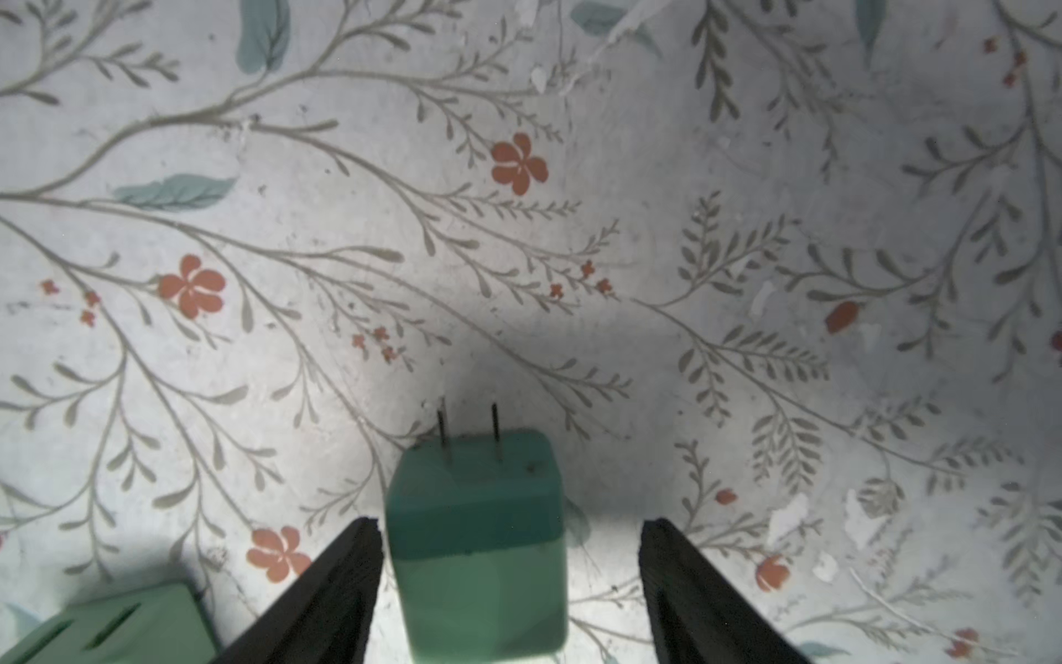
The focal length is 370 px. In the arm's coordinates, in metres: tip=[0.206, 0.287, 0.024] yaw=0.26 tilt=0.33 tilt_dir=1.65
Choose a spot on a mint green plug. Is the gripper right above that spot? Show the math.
Mint green plug: pixel (477, 540)
Where the gripper would land: (521, 540)
Gap right in the picture ≈ -0.011 m
Gap up in the picture ≈ 0.008 m
Picture right, in the arm's axes = (cos(yaw), sin(yaw)) = (cos(0.26), sin(0.26)) = (0.966, 0.257)
Picture up, in the arm's axes = (-sin(yaw), cos(yaw)) = (-0.257, 0.966)
Move = gap right × picture right + gap up × picture up = -0.011 × (0.966, 0.257) + 0.008 × (-0.257, 0.966) = (-0.013, 0.005) m
Target = tip + move = (0.206, 0.287) + (-0.013, 0.005) = (0.193, 0.292) m
Length of the move = √((-0.013)² + 0.005²) = 0.014 m
Lined up (within 0.02 m)? 0.014 < 0.02, so yes
